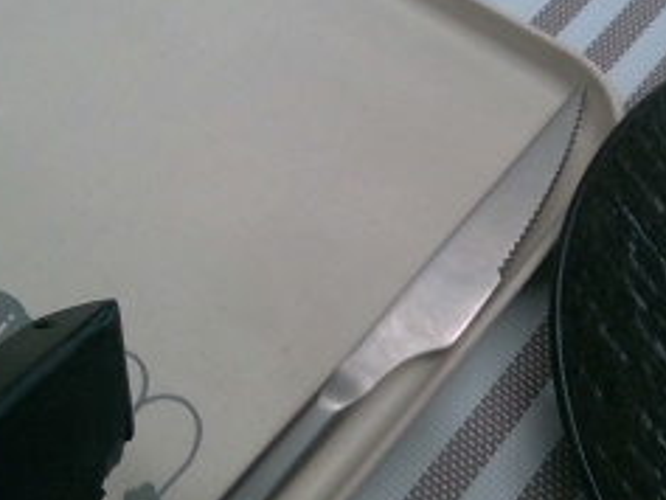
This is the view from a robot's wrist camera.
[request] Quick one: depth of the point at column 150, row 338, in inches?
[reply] The camera is 7.2 in from the point at column 150, row 338.
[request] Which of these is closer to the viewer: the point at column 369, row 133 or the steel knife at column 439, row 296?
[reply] It's the steel knife at column 439, row 296.
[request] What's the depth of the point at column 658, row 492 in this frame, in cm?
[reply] It's about 13.3 cm away.
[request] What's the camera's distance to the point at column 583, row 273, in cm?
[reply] The depth is 15.5 cm.
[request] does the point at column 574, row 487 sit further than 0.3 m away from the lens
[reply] No.
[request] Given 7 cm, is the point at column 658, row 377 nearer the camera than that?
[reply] No.
